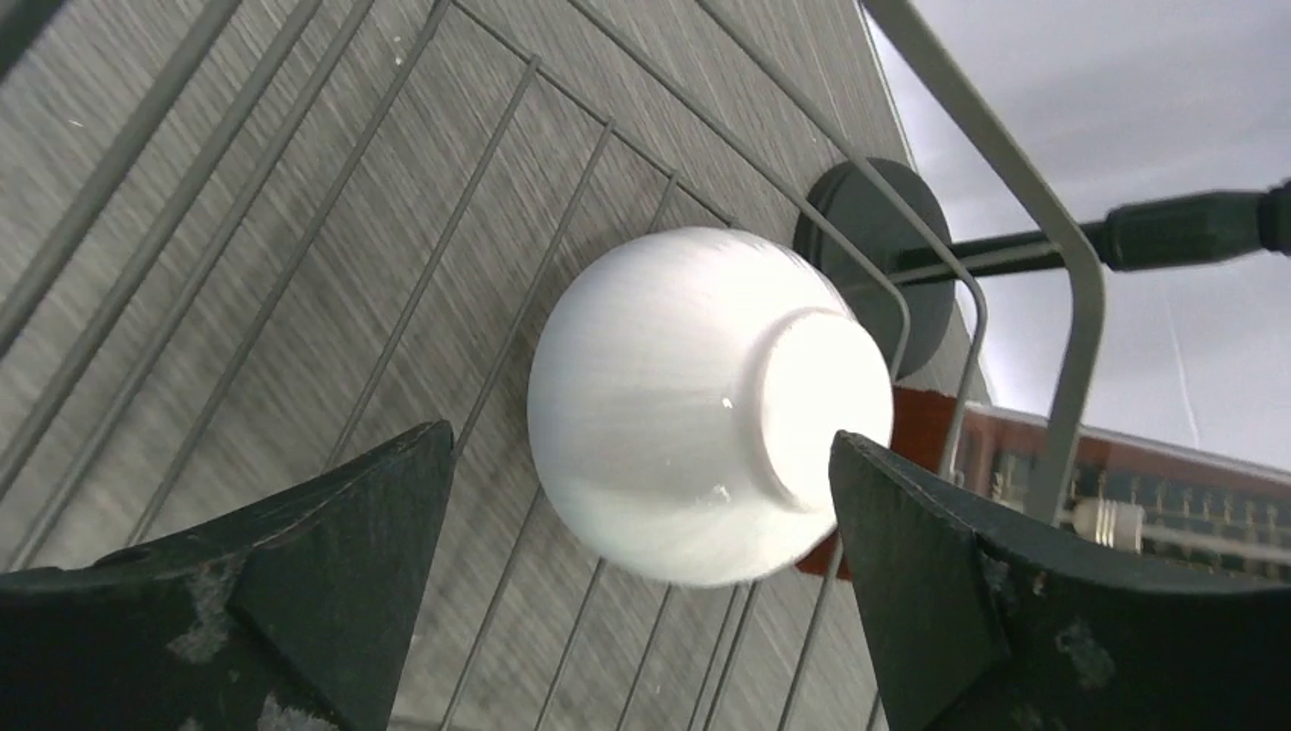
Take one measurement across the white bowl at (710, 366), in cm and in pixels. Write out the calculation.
True span ≈ 10.1 cm
Edge pixels: (605, 556), (796, 257)
Span in the image = √((796 - 605)² + (556 - 257)²) = 355 px
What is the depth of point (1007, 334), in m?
0.391
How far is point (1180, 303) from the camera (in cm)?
32.2
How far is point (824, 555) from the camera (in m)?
0.291
